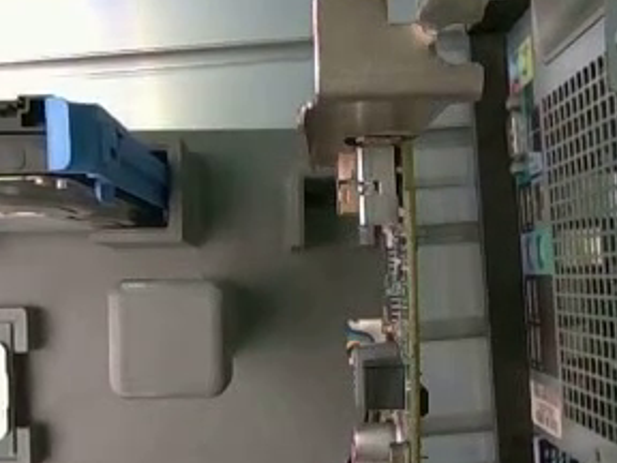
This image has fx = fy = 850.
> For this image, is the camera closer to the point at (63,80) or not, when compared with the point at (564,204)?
No
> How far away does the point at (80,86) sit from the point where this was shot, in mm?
355 mm
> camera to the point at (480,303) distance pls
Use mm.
345 mm
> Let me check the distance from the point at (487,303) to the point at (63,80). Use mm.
196 mm
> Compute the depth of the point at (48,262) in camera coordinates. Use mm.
344 mm
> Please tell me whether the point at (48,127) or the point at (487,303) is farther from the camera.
The point at (487,303)
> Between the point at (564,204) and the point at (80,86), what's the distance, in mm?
201 mm
